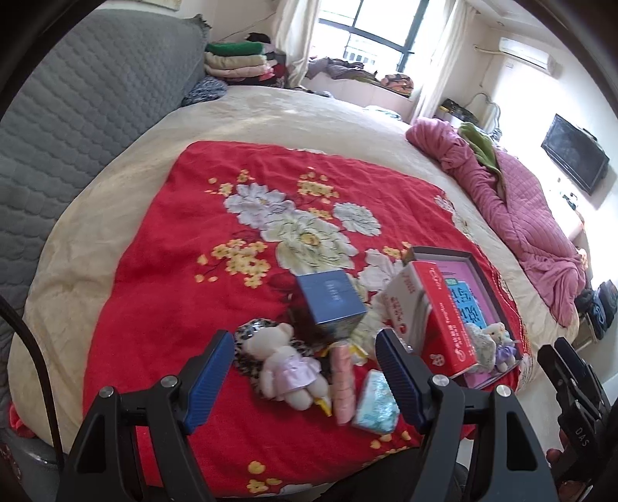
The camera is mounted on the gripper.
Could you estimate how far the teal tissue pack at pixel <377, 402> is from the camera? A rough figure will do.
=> 244 mm
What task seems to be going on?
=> The grippers seem to be sorting or picking up toys and boxes on a bed, perhaps to put them in a tray.
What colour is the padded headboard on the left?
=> The padded headboard is grey.
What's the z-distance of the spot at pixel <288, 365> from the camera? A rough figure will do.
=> 234 mm
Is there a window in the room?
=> Yes, there is a window at the back of the room.
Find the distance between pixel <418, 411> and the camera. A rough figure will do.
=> 61 mm
